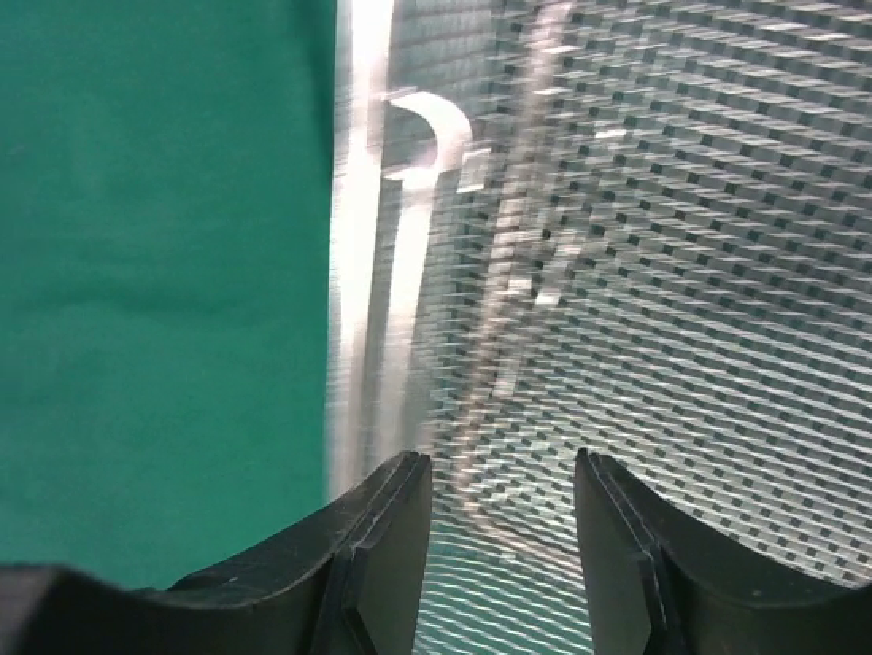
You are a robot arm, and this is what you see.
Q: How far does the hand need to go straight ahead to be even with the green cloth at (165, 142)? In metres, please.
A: 0.116 m
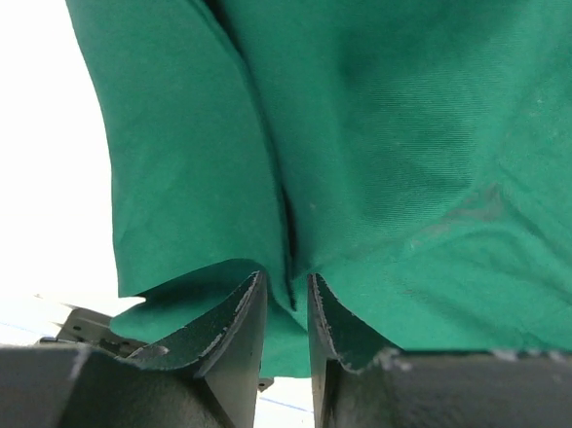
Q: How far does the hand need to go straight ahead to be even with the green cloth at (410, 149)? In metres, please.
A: 0.050 m
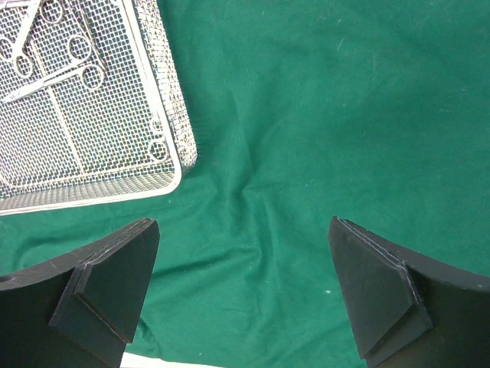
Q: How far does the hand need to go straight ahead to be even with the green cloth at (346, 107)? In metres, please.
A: 0.158 m
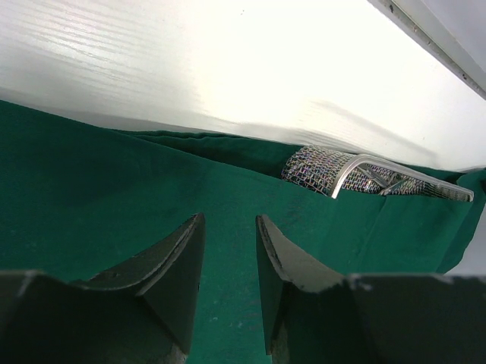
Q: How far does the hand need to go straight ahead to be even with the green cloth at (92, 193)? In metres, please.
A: 0.015 m
